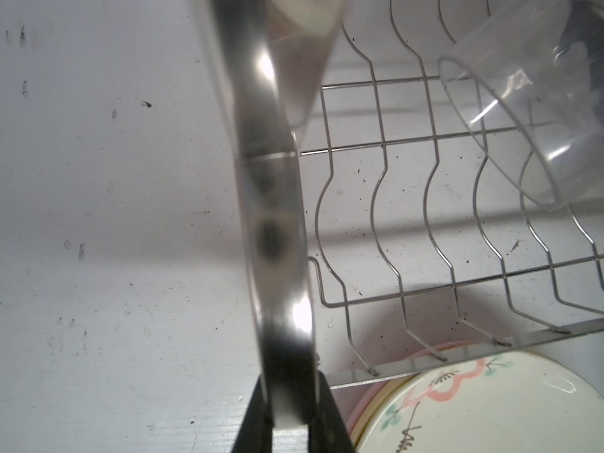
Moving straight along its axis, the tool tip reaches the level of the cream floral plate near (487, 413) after 4.2 centimeters.
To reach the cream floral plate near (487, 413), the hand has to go right.
